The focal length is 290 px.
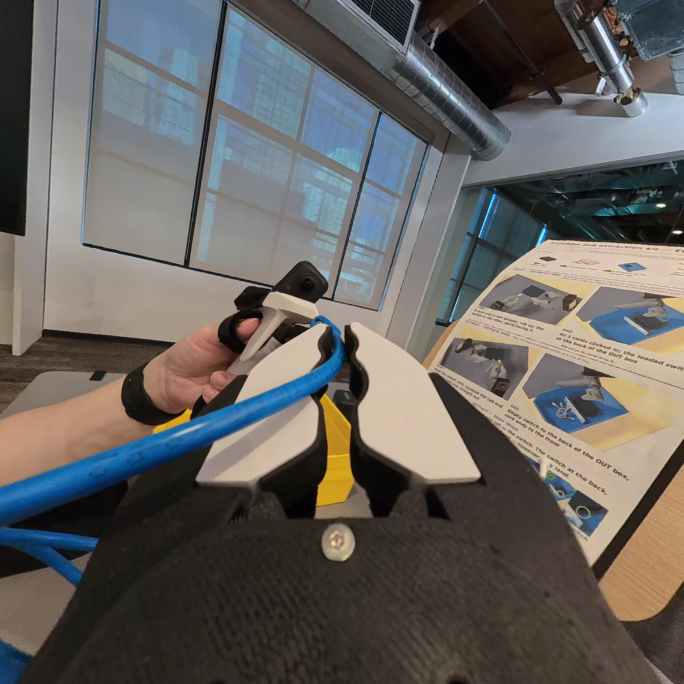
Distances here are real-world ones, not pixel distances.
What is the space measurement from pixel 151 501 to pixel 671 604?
2420 mm

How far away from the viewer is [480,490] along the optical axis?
6.2 centimetres

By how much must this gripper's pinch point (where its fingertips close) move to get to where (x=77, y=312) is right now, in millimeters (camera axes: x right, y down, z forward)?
(-2104, -230, 2142)

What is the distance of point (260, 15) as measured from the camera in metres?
2.248

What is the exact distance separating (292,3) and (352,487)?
3.403 m

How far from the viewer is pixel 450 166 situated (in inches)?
130.46

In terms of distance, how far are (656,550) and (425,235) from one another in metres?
3.666

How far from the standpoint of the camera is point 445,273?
3.658m

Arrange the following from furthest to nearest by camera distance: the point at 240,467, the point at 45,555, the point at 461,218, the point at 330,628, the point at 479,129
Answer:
the point at 461,218, the point at 479,129, the point at 45,555, the point at 240,467, the point at 330,628

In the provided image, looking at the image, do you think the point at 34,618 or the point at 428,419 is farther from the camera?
the point at 34,618

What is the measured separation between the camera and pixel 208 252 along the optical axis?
8.685 ft

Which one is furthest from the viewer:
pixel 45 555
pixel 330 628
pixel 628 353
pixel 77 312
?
pixel 77 312

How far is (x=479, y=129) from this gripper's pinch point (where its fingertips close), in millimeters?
3507

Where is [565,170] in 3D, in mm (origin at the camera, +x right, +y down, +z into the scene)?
(1889, -1447, 2425)

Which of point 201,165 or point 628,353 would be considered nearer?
point 628,353

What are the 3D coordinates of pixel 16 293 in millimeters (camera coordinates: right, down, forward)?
(-2068, -311, 1824)

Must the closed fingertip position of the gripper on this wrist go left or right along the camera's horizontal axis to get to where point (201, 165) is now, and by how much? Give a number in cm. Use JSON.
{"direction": "left", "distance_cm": 118.5}

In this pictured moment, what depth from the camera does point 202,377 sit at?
0.877 feet

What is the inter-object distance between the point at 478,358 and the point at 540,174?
3.096 meters

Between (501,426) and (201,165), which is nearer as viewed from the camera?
(501,426)

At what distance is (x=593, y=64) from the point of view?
2.348 meters

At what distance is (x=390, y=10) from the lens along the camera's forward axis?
1887 millimetres

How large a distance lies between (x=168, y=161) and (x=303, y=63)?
147.8cm

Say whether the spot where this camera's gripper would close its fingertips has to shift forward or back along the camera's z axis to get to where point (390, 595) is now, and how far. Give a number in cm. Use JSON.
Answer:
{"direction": "back", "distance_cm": 10.1}

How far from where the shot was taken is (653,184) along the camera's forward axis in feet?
8.977

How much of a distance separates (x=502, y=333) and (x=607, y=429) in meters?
0.170

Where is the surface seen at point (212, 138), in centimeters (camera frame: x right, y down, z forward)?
(-108.8, -170.6, 240.4)
